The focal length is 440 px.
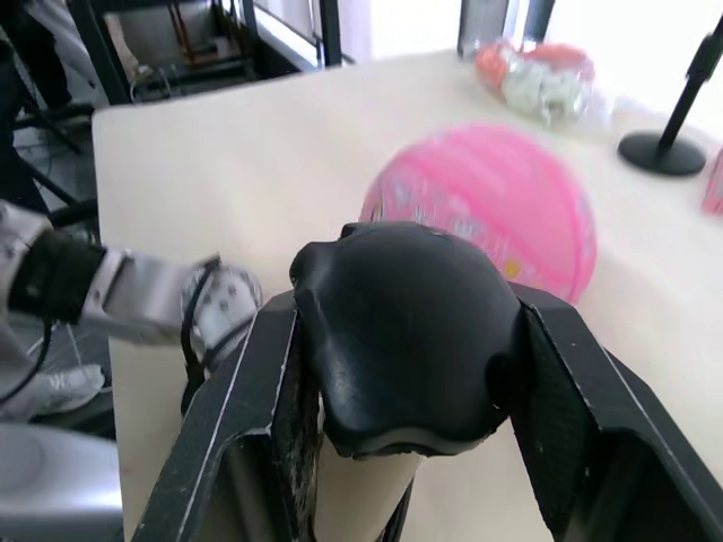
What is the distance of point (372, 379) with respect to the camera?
6.7cm

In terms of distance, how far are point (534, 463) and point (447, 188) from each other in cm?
23.0

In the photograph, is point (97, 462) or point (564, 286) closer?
point (564, 286)

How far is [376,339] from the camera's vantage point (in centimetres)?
6.9

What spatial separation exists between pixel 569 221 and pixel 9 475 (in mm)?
496

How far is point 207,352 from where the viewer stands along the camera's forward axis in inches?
10.90

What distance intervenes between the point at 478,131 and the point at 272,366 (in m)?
0.289

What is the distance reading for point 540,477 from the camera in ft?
0.237

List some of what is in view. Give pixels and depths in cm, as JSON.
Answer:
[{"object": "black T-handle", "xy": [400, 333], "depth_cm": 6.9}]

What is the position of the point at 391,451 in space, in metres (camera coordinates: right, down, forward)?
(0.004, 0.028, 0.066)

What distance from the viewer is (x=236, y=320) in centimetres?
28.6

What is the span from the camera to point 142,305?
294 mm

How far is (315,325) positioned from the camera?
2.83 inches

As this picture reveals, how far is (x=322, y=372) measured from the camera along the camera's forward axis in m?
0.069

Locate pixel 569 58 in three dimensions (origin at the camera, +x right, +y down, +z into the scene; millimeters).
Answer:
(317, -322, 666)

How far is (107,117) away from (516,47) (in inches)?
26.59

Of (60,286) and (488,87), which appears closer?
(60,286)

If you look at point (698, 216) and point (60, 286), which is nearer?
point (60, 286)
